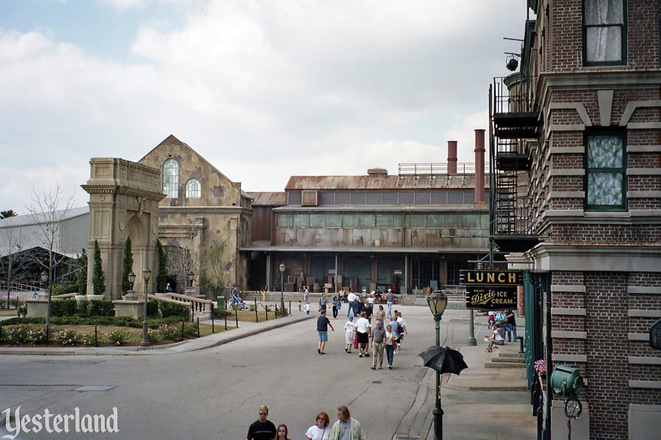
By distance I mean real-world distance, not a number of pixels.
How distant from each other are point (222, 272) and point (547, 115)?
4825 centimetres

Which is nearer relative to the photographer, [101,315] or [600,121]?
[600,121]

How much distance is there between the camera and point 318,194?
2402 inches

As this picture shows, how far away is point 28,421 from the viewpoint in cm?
1361

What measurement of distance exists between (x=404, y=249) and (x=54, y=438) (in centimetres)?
4328

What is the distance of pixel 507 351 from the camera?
24219 millimetres

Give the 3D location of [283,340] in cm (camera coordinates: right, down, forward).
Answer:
(-209, 543, 2838)

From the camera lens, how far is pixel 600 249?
39.4 feet

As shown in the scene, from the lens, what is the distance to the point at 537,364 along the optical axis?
1362cm

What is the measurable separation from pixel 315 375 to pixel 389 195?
41.7 meters

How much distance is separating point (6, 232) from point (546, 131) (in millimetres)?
60597

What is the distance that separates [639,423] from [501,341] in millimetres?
14336

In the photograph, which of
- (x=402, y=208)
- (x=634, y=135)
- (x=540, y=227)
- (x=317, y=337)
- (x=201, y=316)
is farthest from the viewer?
(x=402, y=208)

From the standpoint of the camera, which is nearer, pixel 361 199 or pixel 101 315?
pixel 101 315

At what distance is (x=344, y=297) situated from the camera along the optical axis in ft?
166

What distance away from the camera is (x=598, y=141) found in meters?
12.5

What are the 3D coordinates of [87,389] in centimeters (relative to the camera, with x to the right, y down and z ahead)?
(-638, 446, 1658)

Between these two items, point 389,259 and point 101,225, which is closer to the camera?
point 101,225

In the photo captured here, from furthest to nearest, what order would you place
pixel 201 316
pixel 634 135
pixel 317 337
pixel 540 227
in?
pixel 201 316
pixel 317 337
pixel 540 227
pixel 634 135

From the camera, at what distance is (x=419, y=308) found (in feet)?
157

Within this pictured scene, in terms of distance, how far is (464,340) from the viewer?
2939cm

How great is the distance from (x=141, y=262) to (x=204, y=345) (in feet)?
45.9

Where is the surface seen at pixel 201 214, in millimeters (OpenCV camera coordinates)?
(-12197, -520, 59531)
